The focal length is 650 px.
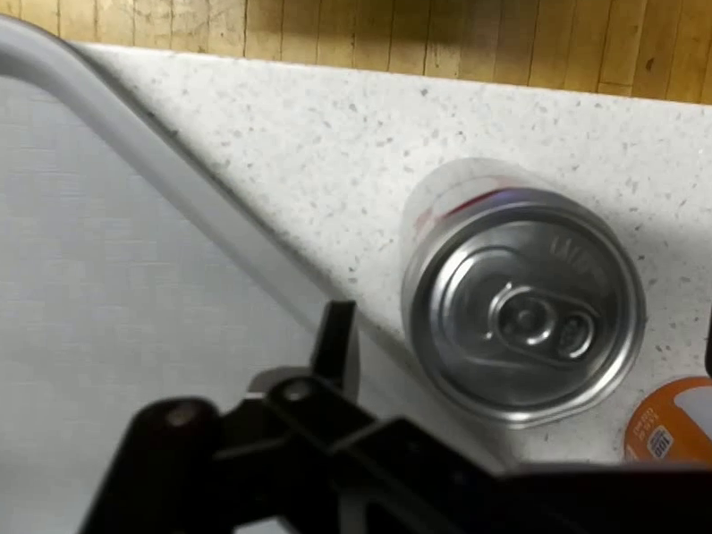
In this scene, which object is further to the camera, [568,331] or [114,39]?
[114,39]

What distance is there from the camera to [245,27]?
1.06m

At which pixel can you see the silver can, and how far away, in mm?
[527,310], 143 mm

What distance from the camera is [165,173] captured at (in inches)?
9.02

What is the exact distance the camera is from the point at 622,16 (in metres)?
1.04

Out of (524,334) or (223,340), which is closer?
(524,334)

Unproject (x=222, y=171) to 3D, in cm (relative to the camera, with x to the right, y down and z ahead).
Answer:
(-4.9, -3.5, 24.5)

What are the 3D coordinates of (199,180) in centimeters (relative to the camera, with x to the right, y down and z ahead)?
(-5.3, -3.0, 22.9)

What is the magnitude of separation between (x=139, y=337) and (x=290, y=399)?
164 millimetres

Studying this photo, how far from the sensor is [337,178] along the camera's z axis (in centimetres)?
24.4

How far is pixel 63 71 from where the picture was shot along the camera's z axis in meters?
0.22

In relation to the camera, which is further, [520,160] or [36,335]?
[36,335]

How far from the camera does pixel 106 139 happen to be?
0.778 feet

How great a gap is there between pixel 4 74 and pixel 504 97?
176 mm

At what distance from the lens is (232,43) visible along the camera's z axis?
3.508ft

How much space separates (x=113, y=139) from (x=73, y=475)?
138 mm

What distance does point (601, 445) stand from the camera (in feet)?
0.88

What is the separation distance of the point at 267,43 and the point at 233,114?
88.9cm
